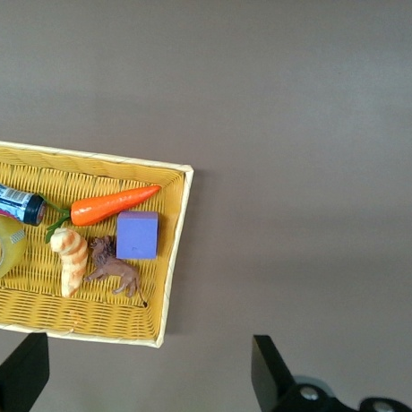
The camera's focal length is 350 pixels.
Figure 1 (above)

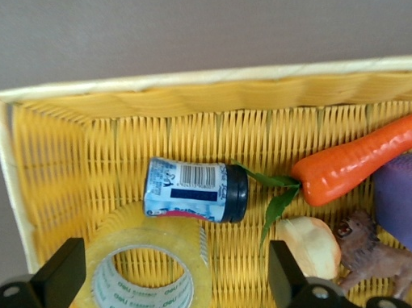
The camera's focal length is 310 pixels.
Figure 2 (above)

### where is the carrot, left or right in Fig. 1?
Left.

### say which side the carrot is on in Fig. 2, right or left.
Right.

